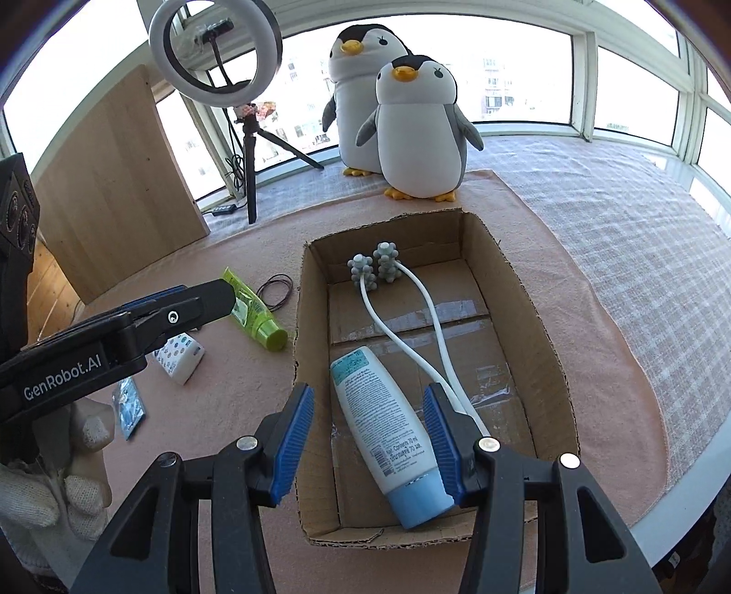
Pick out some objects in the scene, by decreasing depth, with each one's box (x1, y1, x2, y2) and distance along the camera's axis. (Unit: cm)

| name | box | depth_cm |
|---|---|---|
| black tripod | [234, 104, 324, 224] | 37.9 |
| penguin plush toy | [356, 55, 483, 202] | 29.1 |
| green squeeze tube | [222, 267, 288, 351] | 28.1 |
| white patterned box | [153, 333, 205, 385] | 27.2 |
| cardboard box | [294, 209, 579, 548] | 22.3 |
| white blue lotion bottle | [330, 347, 454, 529] | 16.9 |

